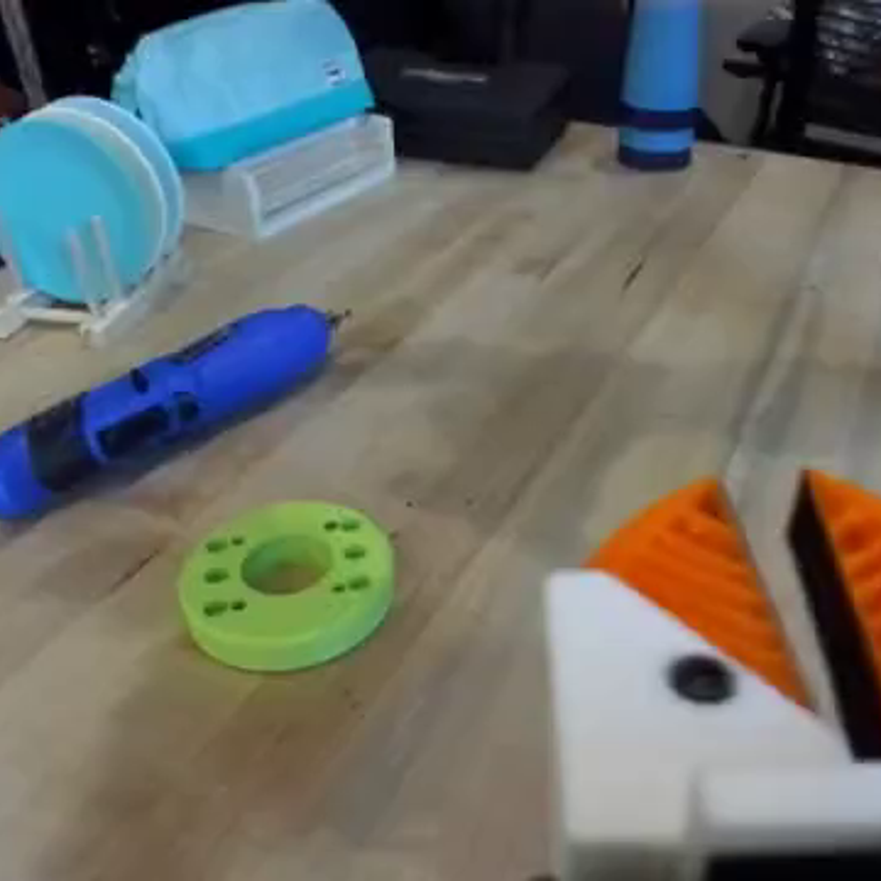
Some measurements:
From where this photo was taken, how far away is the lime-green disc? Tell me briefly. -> Close to 0.402 m.
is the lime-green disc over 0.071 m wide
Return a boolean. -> True
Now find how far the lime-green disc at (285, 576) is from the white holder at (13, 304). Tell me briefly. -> Around 0.329 m.
